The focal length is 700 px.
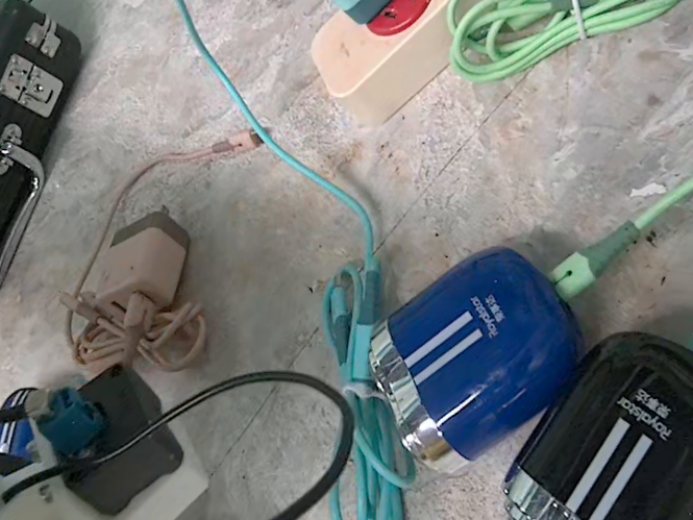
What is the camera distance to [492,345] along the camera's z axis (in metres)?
0.239

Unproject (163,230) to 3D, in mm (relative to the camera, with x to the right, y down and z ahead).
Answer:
(-101, -15, 374)

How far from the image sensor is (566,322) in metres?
0.240

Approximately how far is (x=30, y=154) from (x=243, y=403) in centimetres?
28.7

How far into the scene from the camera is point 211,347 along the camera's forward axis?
355 millimetres

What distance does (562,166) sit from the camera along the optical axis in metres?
0.276

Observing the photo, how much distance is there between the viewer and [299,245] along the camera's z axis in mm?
339

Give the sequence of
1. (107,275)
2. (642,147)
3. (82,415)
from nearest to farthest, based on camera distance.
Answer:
1. (82,415)
2. (642,147)
3. (107,275)

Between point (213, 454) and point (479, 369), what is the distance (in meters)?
0.152

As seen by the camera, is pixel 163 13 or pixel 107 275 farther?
pixel 163 13

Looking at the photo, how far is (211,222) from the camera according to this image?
1.262 feet

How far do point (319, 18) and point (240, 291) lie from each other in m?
0.146

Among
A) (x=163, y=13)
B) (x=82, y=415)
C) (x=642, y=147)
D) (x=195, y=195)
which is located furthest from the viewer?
(x=163, y=13)

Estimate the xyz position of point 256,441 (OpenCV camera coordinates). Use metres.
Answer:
(-0.042, 0.076, 0.321)

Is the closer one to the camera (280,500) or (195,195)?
(280,500)

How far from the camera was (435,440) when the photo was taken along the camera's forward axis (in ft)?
0.801

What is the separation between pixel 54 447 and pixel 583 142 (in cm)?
21.7

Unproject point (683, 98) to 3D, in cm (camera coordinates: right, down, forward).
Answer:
(11.8, -5.4, 25.8)

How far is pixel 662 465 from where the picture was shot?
0.668 feet

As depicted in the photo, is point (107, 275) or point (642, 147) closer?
point (642, 147)

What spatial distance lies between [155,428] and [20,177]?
1.125 feet

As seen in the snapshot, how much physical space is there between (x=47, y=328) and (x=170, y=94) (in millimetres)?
165

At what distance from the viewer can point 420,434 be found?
0.808ft
